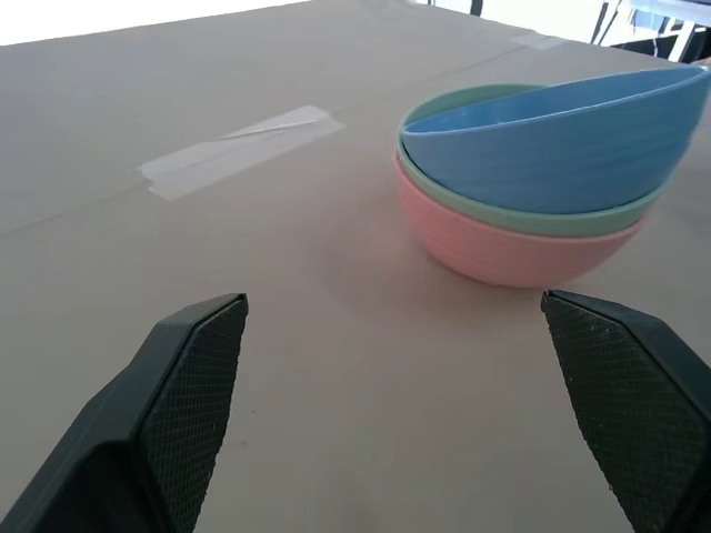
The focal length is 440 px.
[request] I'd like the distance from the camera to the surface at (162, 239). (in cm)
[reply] It's about 26.7 cm away.
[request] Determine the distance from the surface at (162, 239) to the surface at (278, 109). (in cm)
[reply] About 20.1 cm, straight-line.
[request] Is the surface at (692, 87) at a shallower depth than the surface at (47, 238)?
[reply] Yep.
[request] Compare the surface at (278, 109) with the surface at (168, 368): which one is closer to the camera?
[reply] Should be the surface at (168, 368).
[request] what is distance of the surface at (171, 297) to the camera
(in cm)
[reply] Estimated at 23.0 cm.
